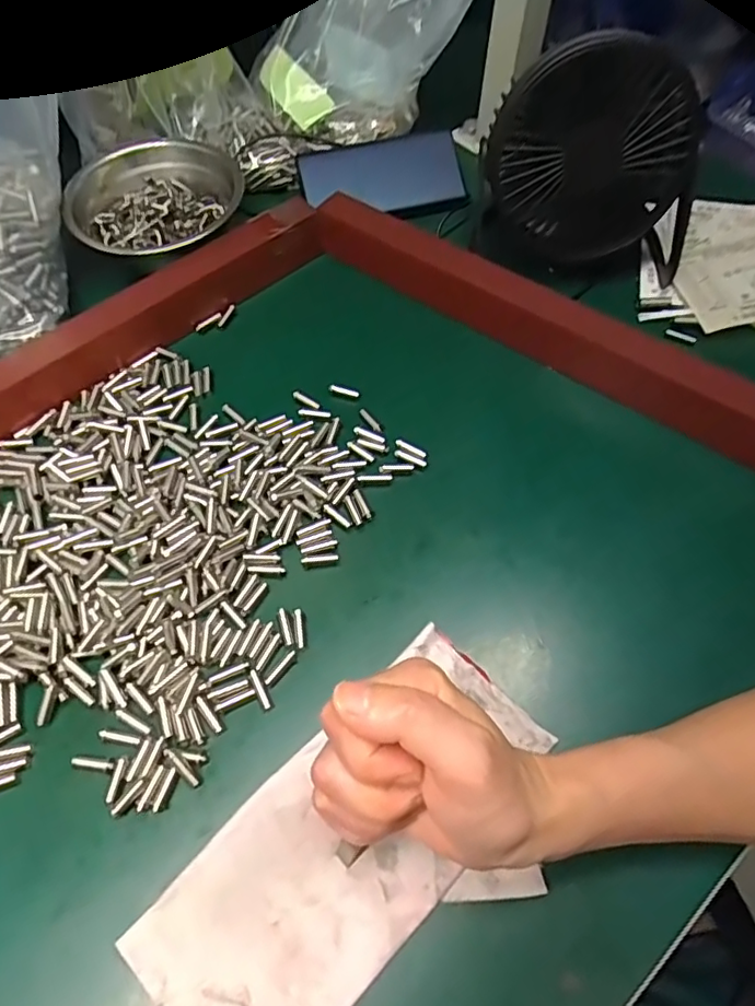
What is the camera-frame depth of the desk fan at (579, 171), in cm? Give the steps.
Edge pixels: (593, 31), (593, 262)
True size across the view: about 15.3 cm
Size in pixels = 262 - 31 = 231 px
Focal length: about 620 px
Depth = focal length * true size / size in pixels = 620 * 15.3 / 231 = 41.1 cm
